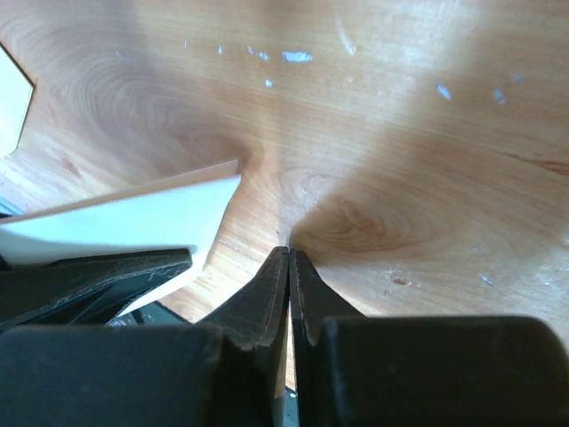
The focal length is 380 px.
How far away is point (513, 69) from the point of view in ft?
0.232

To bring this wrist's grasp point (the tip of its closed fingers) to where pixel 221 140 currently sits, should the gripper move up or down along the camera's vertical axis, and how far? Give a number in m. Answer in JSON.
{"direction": "up", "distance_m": 0.043}

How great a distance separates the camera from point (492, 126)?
79 mm

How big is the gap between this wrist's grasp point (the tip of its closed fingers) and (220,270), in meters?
0.062

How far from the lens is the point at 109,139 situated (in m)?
0.187

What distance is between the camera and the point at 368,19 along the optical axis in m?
0.081

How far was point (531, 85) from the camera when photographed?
0.071 metres

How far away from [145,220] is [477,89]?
106 millimetres

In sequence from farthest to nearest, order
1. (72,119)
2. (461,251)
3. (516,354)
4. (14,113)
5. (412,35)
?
(14,113) > (72,119) > (461,251) > (412,35) > (516,354)

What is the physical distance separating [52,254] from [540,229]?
13.7 centimetres

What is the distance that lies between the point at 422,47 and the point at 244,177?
8.0 cm

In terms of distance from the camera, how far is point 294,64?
9.9cm

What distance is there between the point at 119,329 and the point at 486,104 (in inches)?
3.08

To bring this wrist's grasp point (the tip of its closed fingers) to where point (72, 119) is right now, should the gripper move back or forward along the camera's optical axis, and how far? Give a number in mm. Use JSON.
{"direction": "forward", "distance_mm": 49}

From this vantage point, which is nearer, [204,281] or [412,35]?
[412,35]

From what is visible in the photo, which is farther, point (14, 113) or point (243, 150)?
point (14, 113)

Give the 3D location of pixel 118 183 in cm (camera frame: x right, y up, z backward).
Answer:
(-9.2, 1.7, -21.2)

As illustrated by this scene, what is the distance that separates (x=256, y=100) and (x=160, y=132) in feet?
0.195

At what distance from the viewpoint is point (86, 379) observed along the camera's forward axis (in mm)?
32

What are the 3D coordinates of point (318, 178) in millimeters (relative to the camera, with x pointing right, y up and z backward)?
(11, 11, -119)

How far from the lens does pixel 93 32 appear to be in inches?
5.65

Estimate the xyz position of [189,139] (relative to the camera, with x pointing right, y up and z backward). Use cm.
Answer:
(-3.6, 2.9, -14.7)

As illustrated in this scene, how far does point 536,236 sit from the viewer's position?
3.44 inches

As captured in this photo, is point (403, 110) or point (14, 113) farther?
point (14, 113)

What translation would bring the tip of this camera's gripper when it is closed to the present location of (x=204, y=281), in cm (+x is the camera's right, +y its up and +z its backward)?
(-4.4, -2.2, -7.4)

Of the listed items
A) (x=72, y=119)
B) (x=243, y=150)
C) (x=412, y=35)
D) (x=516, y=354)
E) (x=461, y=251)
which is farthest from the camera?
(x=72, y=119)
